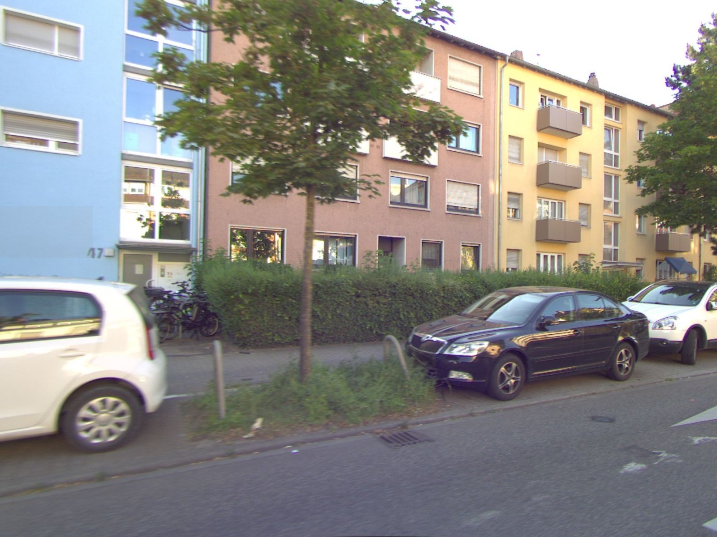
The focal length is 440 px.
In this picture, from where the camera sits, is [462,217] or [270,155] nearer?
[270,155]

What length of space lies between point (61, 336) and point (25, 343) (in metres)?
0.24

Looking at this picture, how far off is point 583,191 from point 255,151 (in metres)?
23.7

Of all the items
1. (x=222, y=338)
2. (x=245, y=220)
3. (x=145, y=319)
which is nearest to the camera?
(x=145, y=319)

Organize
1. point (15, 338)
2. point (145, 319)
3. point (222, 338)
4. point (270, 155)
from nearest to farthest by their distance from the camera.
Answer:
point (15, 338)
point (145, 319)
point (270, 155)
point (222, 338)

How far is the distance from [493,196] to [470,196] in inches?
50.9

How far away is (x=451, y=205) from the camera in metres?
20.5

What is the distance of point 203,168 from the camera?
15.5 m

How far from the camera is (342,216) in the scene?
58.4 ft

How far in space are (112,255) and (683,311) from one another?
15.3 m

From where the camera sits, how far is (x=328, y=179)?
5.88m

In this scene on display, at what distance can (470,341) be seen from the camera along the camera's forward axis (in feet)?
18.7

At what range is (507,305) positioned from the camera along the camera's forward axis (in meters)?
7.86

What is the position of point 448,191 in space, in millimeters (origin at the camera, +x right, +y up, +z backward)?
(4202, 3458, -20356)

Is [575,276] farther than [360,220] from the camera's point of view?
No

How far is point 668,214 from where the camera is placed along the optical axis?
462 inches

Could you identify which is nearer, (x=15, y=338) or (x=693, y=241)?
(x=15, y=338)

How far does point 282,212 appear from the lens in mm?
16743

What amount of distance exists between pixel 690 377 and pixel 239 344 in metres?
8.20

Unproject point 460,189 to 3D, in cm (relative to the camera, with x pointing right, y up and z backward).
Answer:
(483, 362, -2067)

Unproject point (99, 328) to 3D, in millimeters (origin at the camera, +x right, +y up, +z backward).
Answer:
(-2284, -515, -4051)

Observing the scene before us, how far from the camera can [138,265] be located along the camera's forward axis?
14.9 meters

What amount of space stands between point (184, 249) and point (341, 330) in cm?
816
